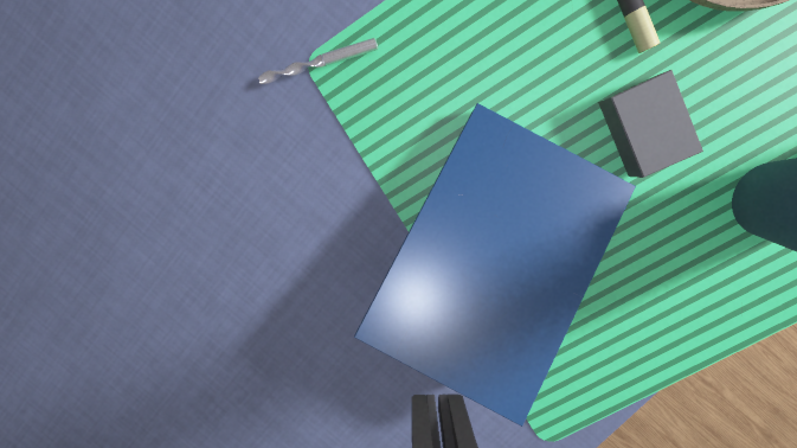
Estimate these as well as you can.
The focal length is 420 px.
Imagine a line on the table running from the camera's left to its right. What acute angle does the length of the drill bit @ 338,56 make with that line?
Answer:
Approx. 15 deg.
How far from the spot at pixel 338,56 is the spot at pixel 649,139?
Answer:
Approx. 237mm.
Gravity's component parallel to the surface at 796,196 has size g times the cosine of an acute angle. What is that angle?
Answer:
Approx. 7 deg.
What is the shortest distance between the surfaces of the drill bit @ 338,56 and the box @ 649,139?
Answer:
Approx. 173mm.
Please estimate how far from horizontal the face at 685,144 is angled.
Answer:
Approx. 0 deg.
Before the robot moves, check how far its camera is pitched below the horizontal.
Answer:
Approx. 81 deg.
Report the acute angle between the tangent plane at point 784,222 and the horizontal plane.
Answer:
Approx. 83 deg.
